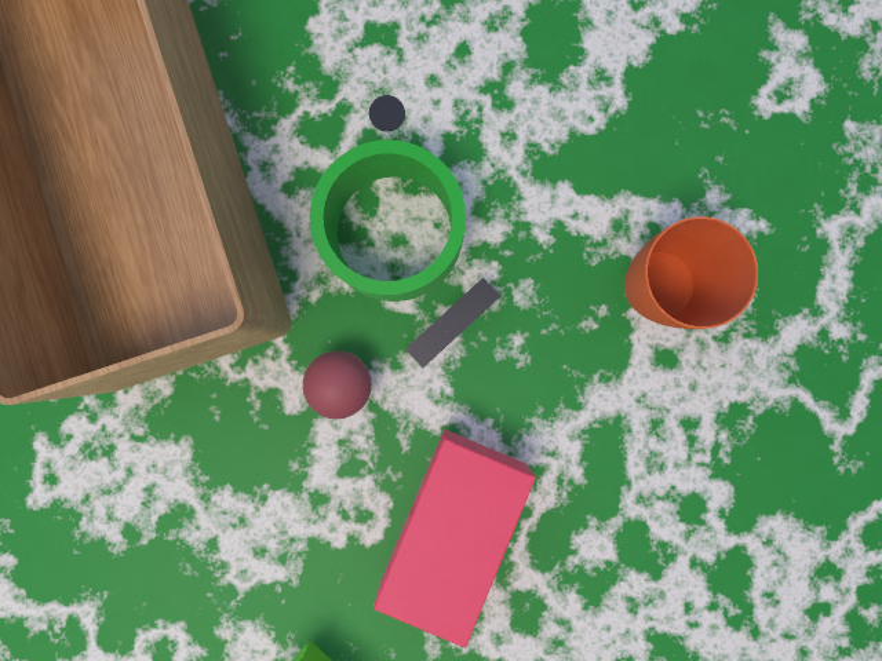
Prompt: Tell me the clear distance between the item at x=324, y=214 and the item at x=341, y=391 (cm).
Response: 4 cm

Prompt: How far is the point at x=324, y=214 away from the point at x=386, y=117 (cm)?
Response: 9 cm

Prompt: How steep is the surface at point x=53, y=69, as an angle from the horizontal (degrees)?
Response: 0 deg

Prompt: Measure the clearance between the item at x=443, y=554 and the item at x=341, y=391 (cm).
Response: 5 cm

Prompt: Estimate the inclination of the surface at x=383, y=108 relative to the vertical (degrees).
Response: 90 deg

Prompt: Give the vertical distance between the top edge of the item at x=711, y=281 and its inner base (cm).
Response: 6 cm

